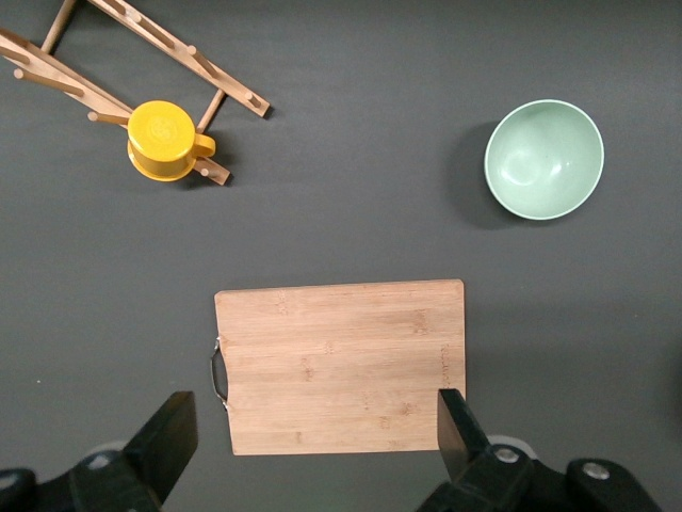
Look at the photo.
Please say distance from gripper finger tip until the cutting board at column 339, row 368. ~15.9 inches
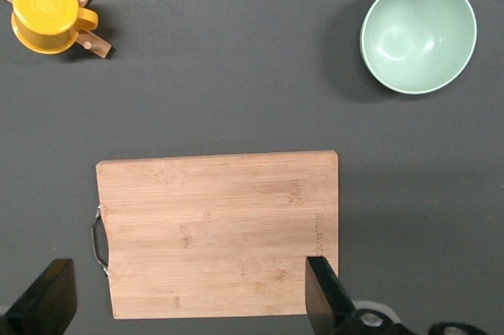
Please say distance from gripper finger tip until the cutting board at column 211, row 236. ~15.6 inches
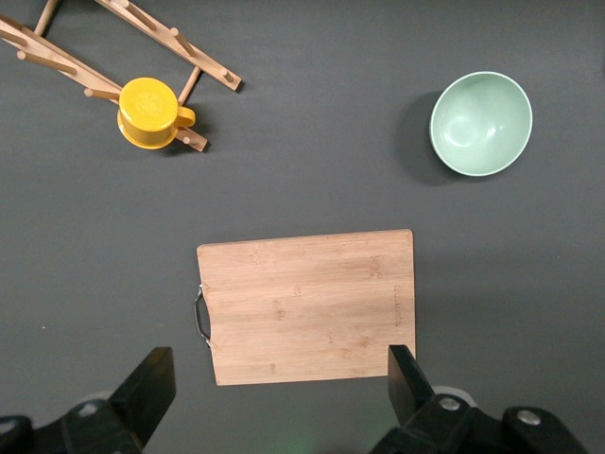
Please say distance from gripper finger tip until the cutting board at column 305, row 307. ~16.4 inches
